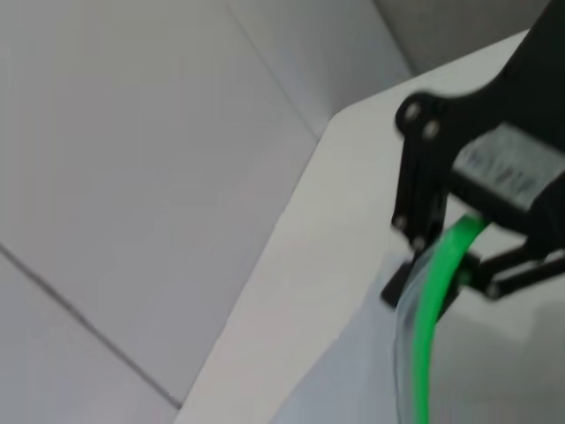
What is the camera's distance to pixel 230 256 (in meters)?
0.54

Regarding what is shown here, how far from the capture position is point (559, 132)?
156mm

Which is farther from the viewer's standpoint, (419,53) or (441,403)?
(419,53)

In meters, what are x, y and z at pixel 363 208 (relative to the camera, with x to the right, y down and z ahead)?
(0.083, -0.005, 0.516)

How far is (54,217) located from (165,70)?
0.20m

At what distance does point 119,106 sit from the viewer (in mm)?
470

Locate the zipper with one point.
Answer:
(433,309)

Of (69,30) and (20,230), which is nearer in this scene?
(20,230)

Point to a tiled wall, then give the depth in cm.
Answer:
[133,177], 46.6 cm

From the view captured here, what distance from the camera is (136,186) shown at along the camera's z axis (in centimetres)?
46.6

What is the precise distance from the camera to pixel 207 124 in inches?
21.70

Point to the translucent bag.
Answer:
(409, 344)

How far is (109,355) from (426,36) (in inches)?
32.04

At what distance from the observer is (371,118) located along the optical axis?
2.205ft

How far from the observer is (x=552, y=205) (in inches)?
6.19

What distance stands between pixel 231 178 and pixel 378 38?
51.2 centimetres

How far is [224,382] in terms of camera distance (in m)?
0.44

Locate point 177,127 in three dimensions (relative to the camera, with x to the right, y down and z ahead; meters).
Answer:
(-0.095, -0.084, 0.519)

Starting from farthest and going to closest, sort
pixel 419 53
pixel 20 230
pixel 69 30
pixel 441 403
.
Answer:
pixel 419 53 → pixel 69 30 → pixel 20 230 → pixel 441 403

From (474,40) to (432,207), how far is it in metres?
0.89
